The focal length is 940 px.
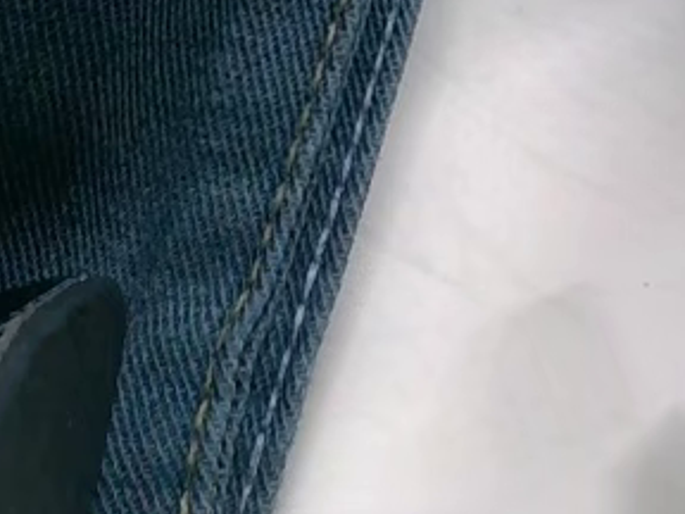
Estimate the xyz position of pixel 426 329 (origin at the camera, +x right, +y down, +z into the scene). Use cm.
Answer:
(1.1, 0.9, 11.8)

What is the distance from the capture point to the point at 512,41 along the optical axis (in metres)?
0.14

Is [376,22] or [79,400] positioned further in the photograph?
[376,22]

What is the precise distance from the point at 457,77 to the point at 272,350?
0.178 feet

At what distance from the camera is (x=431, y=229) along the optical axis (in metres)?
0.12

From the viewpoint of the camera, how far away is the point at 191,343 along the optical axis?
0.324 ft

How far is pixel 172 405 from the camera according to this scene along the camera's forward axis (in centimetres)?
9.7

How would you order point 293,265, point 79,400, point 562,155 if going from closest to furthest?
point 79,400 < point 293,265 < point 562,155

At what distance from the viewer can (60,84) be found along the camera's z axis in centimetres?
10.1

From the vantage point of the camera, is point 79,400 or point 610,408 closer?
point 79,400

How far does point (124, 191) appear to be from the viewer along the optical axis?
10.3 centimetres

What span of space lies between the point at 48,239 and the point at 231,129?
0.076ft

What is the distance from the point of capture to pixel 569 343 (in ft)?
0.40

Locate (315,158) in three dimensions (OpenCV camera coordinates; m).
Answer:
(-0.003, -0.011, 0.108)

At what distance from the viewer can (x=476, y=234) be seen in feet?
0.41

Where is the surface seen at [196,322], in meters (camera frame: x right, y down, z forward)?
(-0.015, 0.007, 0.100)

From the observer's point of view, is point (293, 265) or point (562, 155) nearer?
point (293, 265)

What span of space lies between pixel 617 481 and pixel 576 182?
4.2 centimetres

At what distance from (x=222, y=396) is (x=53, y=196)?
0.03m

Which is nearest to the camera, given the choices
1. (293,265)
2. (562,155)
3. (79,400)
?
(79,400)

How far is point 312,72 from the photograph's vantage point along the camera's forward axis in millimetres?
110

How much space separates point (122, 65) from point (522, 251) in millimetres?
56

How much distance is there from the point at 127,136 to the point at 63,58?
10 mm
